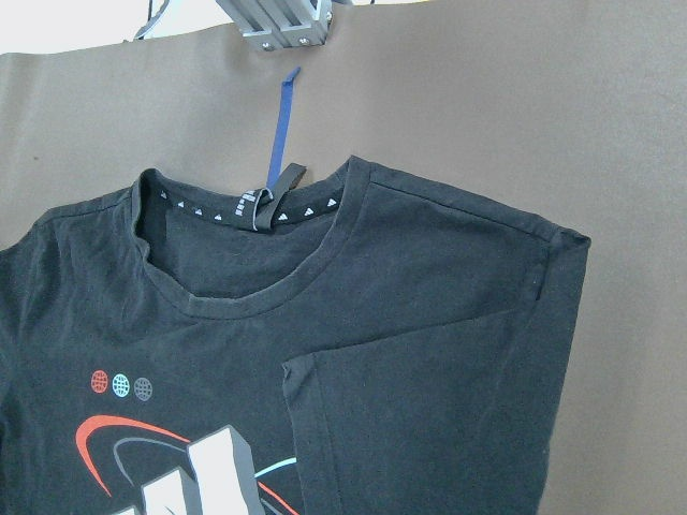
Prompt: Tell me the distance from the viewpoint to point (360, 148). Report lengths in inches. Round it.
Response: 14 inches

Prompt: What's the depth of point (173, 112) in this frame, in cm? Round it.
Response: 43 centimetres

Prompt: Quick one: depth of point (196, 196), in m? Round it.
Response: 0.40 metres

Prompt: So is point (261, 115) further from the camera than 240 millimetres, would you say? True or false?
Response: true

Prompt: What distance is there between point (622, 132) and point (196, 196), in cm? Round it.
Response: 30 centimetres

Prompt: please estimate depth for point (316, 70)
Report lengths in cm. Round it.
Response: 38 centimetres

